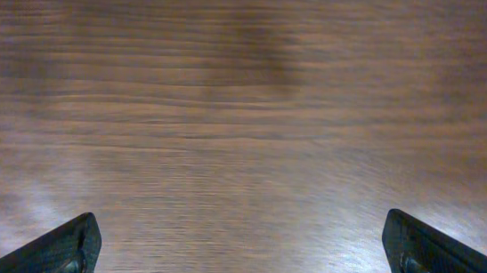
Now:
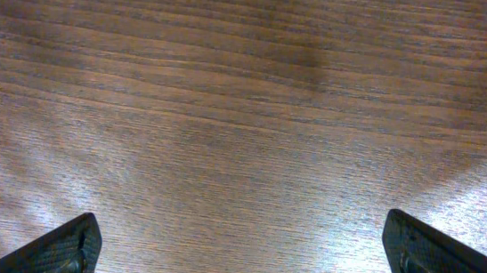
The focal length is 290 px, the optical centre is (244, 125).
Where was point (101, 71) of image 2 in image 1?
[1, 114]
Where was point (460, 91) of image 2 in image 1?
[338, 91]
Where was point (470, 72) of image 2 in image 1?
[342, 73]
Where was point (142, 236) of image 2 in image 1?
hidden
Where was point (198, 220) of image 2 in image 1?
[122, 245]
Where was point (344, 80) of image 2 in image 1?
[230, 94]
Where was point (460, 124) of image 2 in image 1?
[346, 121]
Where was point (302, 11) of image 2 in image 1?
[176, 36]
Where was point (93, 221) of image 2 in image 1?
on the gripper
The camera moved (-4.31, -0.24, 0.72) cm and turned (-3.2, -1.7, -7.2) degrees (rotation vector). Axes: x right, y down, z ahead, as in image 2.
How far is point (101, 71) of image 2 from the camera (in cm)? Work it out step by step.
Same point in image 1: (1, 114)
Lens distortion: small
Without the rotation = (1, 114) rotated by (3.2, 1.7, 7.2) degrees = (18, 69)
Shift in x = 18 - 101 = -83 px
Pixels from centre = 18 - 244 = -226 px
Depth = (focal length * move right - pixels from centre * move ahead) / shift = (290 * (-4.31) - (-226) * 0.72) / (-83) = (-1249.9 - (-162.72)) / (-83) = -1087.18 / (-83) = 13.1 cm
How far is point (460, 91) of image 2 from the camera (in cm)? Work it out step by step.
Same point in image 1: (338, 91)
Lens distortion: small
Without the rotation = (338, 91) rotated by (3.2, 1.7, 7.2) degrees = (353, 87)
Shift in x = 353 - 460 = -107 px
Pixels from centre = 353 - 244 = 109 px
Depth = (focal length * move right - pixels from centre * move ahead) / shift = (290 * (-4.31) - 109 * 0.72) / (-107) = (-1249.9 - 78.48) / (-107) = -1328.38 / (-107) = 12.4 cm
